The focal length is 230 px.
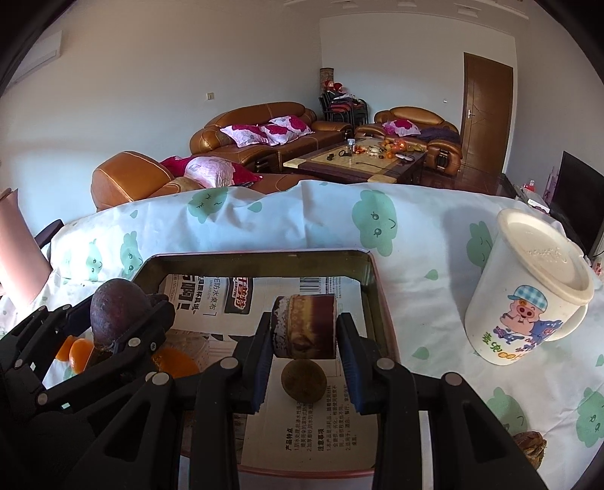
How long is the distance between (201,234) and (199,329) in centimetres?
9.7

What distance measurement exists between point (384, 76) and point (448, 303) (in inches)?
171.61

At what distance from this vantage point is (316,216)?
0.211 m

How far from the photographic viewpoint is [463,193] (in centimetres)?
22.0

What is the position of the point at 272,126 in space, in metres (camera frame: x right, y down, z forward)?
(-0.373, -1.548, 2.352)

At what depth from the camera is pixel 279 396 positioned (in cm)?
13.2

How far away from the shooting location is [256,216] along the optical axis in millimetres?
214

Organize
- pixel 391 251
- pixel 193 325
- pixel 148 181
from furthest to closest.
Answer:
pixel 148 181
pixel 391 251
pixel 193 325

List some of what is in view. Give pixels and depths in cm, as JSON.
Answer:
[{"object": "brown-banded chunk", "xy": [305, 325], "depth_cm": 10.0}, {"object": "tin box", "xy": [379, 301], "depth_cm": 13.7}]

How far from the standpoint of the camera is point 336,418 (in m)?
0.118

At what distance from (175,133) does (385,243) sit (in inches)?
104.56

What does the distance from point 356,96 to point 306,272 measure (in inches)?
174.32

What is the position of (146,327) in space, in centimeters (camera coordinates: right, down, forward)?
(-8.8, 3.8, 10.3)

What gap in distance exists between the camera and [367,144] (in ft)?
6.066

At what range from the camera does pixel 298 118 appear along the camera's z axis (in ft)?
8.980

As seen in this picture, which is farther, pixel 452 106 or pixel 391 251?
pixel 452 106

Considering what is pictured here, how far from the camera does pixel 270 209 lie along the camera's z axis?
216mm

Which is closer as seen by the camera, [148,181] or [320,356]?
[320,356]
